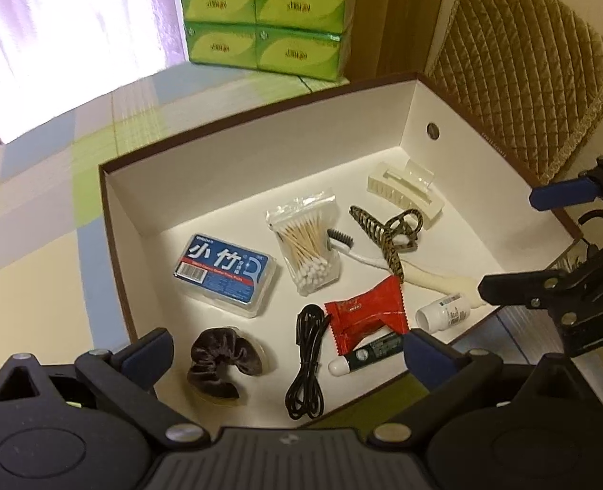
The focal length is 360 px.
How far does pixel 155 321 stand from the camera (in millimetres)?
260

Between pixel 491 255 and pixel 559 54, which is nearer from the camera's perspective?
pixel 491 255

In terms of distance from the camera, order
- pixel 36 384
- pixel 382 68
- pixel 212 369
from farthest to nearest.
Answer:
pixel 382 68 > pixel 212 369 > pixel 36 384

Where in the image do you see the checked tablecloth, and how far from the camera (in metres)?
[12, 227], 0.358 metres

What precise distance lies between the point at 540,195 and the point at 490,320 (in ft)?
0.491

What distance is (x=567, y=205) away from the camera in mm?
203

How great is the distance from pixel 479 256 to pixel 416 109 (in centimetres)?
18.2

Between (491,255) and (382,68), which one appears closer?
(491,255)

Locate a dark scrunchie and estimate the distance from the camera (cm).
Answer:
(226, 360), 27.0 cm

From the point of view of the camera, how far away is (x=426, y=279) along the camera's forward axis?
1.078 feet

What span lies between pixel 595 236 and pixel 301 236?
0.586m

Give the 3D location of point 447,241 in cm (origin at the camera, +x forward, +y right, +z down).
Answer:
(36.5, 15.9, -0.3)

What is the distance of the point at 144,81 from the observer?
1.714 ft

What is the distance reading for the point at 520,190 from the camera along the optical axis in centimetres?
28.4

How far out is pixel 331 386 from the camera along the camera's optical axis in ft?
0.931

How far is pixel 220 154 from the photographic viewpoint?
1.038 feet

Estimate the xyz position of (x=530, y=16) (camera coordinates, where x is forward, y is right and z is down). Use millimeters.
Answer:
(502, 477, -469)

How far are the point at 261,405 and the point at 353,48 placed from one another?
0.758 metres

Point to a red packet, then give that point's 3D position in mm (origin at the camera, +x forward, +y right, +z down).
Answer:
(369, 318), at (285, 56, 60)

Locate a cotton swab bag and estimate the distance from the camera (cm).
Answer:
(307,241), 33.5 cm

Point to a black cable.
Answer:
(309, 370)

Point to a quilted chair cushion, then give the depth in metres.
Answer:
(526,84), 0.591 metres

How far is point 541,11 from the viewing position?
18.59 inches
